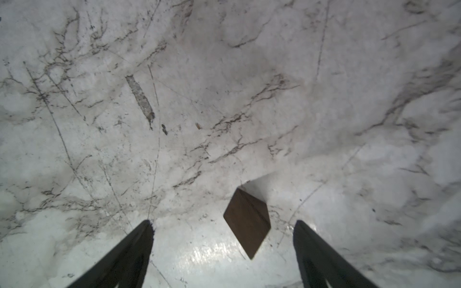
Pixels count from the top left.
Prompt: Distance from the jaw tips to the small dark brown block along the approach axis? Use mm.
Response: Approximately 24 mm

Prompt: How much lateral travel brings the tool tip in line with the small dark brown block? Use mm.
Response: Right 19 mm

